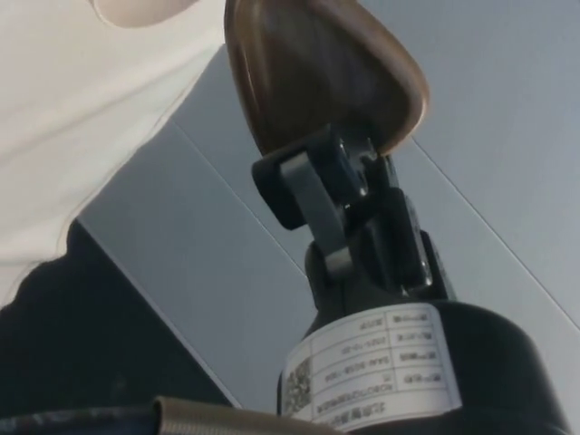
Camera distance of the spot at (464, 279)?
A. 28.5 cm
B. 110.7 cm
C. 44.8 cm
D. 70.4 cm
D. 70.4 cm
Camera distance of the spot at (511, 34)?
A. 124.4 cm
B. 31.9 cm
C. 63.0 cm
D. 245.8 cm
C. 63.0 cm
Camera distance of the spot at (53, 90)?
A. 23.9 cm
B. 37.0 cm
B. 37.0 cm
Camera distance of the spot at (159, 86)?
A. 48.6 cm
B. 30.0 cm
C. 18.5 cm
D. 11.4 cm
A. 48.6 cm
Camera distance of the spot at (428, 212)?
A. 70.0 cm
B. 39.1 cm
A. 70.0 cm
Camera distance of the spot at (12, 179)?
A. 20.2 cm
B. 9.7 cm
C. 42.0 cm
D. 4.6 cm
C. 42.0 cm
